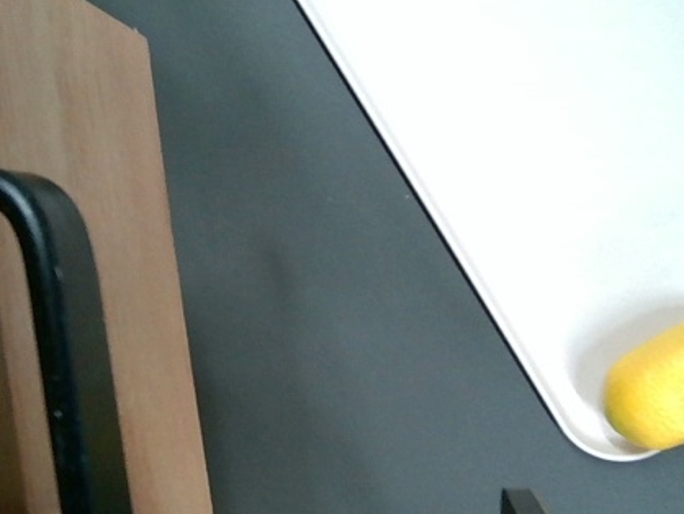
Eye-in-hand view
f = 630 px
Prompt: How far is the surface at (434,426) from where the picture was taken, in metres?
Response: ~0.373 m

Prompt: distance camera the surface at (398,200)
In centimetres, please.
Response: ~37.4 cm

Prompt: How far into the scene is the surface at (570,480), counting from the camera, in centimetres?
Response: ~35.5 cm

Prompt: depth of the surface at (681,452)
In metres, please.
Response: ~0.341 m

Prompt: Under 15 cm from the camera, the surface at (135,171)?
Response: nope

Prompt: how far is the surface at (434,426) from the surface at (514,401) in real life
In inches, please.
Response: ~2.0 in

